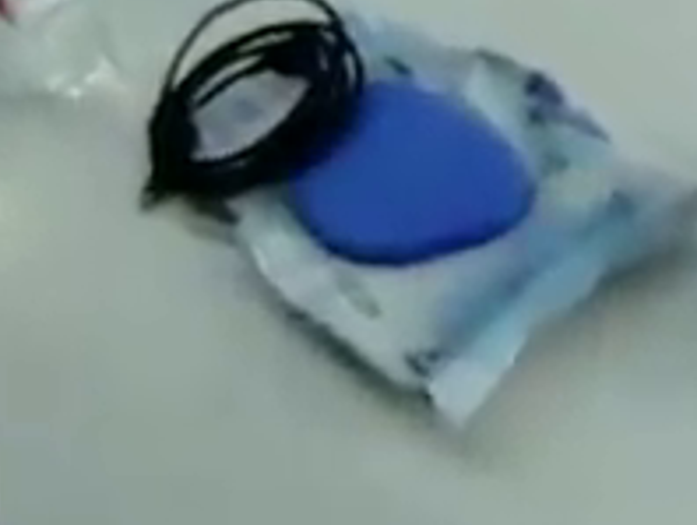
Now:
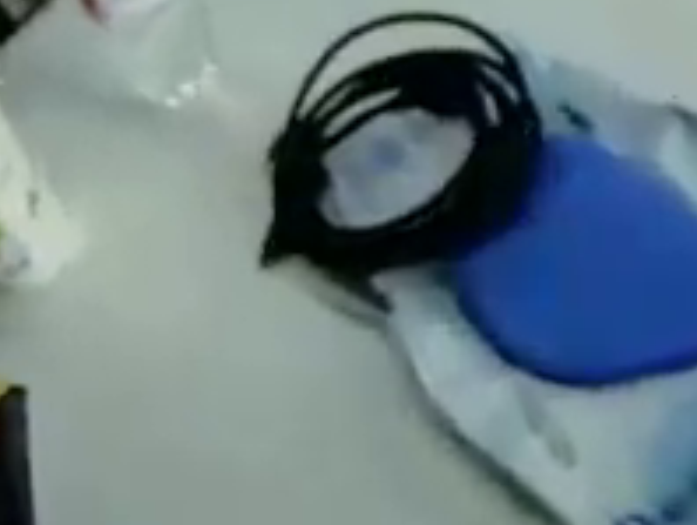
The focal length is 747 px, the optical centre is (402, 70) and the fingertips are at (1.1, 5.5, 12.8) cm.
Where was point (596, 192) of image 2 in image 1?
[410, 120]
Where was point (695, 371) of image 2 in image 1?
[483, 246]
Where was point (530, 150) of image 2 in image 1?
[354, 92]
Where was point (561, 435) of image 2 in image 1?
[368, 297]
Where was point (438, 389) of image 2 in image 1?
[274, 274]
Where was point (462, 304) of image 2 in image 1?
[297, 213]
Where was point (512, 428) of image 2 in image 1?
[328, 293]
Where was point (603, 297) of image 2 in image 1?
[410, 196]
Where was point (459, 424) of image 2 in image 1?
[289, 298]
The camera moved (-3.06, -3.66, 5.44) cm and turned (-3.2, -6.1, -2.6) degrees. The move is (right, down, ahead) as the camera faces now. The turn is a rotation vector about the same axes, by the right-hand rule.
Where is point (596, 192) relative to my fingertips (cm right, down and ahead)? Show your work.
Same point in image 1: (410, 120)
Lens distortion: small
Corrected for the turn = (410, 120) rotated by (3.2, 6.1, 2.6) degrees = (488, 80)
Disparity in y = 80 - 192 = -112 px
Pixels from centre = 80 - 70 = 10 px
Depth = (focal length * move down - pixels from centre * move ahead) / disparity = (747 * (-3.66) - 10 * 5.44) / (-112) = (-2734.02 - 54.4) / (-112) = -2788.42 / (-112) = 24.9 cm
Right of the camera: about 6.7 cm
Down from the camera: about 4.2 cm
From the fingertips = (right, down, depth) - fingertips = (6.7, 4.2, 24.9) - (1.1, 5.5, 12.8) = (5.6, -1.3, 12.1) cm
Would the fingertips close on that exact spot? no
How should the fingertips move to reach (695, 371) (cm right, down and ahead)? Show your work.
Same point in image 1: (483, 246)
Lens distortion: too large to triangulate
Depth: about 18.2 cm
Right of the camera: about 8.0 cm
Down from the camera: about 8.3 cm
From the fingertips = (right, down, depth) - fingertips = (8.0, 8.3, 18.2) - (1.1, 5.5, 12.8) = (6.9, 2.8, 5.4) cm
Would the fingertips close on that exact spot? no
